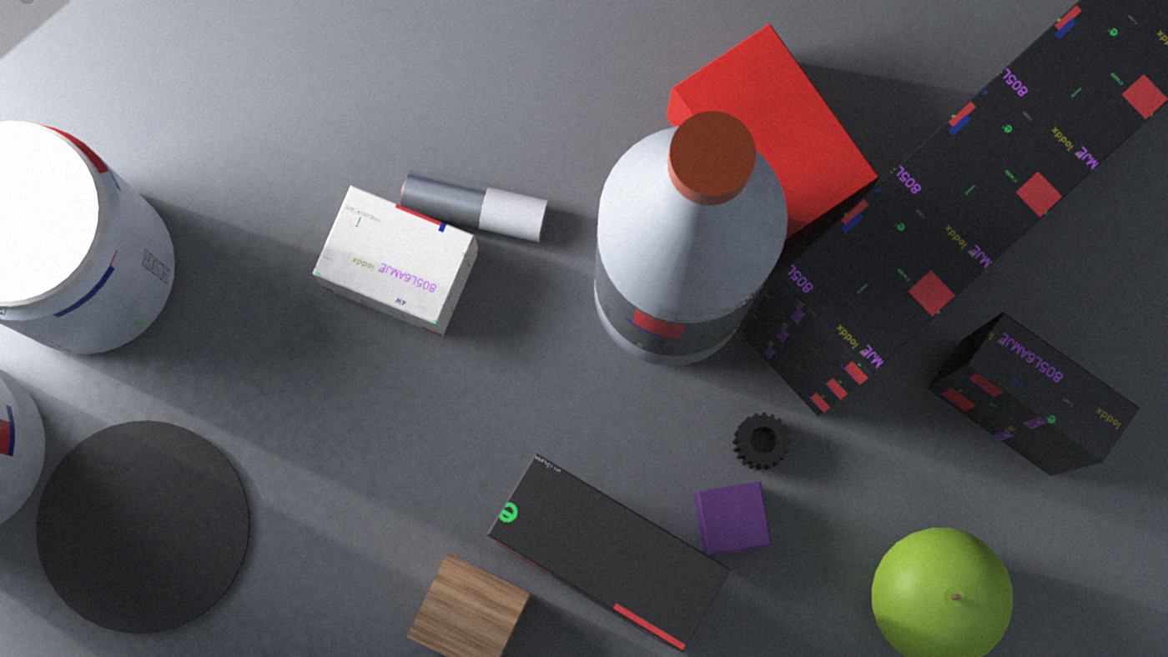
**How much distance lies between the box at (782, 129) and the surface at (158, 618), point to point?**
0.379 m

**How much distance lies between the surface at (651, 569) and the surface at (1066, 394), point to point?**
0.216 m

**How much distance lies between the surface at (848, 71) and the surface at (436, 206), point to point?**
0.218 m

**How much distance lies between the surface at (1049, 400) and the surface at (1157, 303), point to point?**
0.138 m

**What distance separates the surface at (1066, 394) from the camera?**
0.881 m

